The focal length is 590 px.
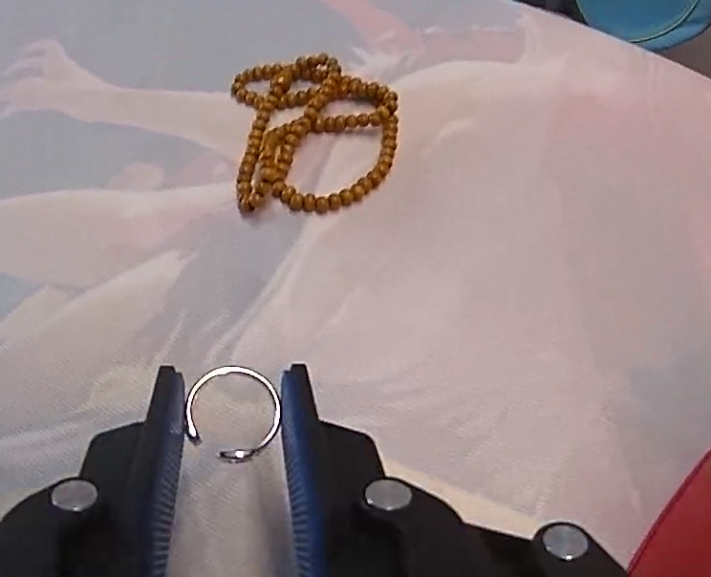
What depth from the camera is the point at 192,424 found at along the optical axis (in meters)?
0.170

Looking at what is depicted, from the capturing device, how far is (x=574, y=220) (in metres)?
0.212

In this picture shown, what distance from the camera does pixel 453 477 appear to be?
16.7 cm

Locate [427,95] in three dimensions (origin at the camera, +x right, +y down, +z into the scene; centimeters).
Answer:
(3.3, -8.1, 24.0)

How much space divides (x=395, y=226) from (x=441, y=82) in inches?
3.16

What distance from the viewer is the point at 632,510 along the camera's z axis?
0.529 ft

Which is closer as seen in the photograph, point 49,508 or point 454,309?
point 49,508

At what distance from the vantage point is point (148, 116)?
0.233 metres

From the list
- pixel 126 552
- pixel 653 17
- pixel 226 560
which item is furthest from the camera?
pixel 653 17

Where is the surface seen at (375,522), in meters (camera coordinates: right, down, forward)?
(0.004, 0.033, 0.079)

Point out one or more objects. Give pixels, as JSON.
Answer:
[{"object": "silver ring", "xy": [233, 414]}]

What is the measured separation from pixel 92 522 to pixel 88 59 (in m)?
0.252

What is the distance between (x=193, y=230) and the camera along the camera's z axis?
0.672 ft

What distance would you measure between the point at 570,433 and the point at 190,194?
15.9 centimetres

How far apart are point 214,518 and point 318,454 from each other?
0.082m

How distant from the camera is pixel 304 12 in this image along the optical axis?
268mm

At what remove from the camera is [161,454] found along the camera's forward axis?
89 millimetres
